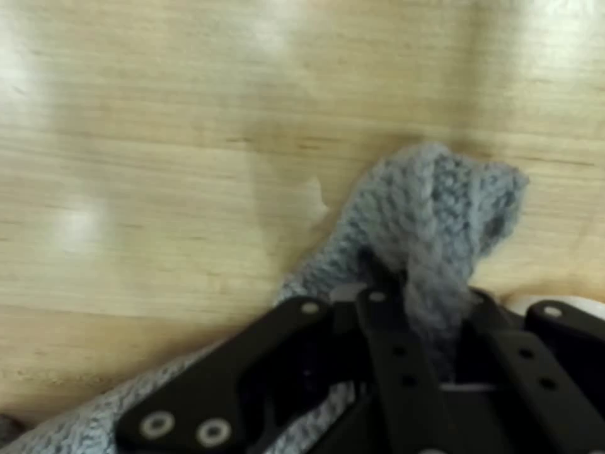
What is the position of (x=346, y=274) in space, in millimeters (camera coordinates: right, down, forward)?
(15, 16, 155)

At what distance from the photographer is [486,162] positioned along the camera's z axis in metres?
0.147

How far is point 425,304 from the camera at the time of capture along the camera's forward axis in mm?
121

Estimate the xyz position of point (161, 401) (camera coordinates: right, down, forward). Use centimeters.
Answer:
(-2.6, 3.2, 8.7)

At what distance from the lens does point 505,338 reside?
0.100 metres

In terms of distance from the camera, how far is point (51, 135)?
15.2 centimetres

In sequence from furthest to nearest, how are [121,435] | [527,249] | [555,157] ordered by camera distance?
1. [527,249]
2. [555,157]
3. [121,435]

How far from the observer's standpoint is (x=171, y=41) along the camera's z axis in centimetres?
13.3

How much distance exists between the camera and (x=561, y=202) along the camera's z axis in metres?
0.154

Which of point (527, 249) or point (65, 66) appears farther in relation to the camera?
point (527, 249)

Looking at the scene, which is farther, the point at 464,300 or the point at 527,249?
the point at 527,249

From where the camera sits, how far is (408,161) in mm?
133

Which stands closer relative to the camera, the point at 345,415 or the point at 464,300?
the point at 345,415

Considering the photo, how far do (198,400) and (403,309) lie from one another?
5.7 centimetres

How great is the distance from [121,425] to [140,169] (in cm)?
9.7

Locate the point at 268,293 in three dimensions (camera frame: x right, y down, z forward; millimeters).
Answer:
(-13, 27, 186)

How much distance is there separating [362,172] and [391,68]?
34mm

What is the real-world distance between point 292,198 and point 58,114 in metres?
0.078

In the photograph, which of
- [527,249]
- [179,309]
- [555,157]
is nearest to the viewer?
[555,157]

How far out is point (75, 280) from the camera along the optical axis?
18.9 cm

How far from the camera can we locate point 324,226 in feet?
0.544

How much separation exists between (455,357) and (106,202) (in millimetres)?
126

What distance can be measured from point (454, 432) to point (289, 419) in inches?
1.94
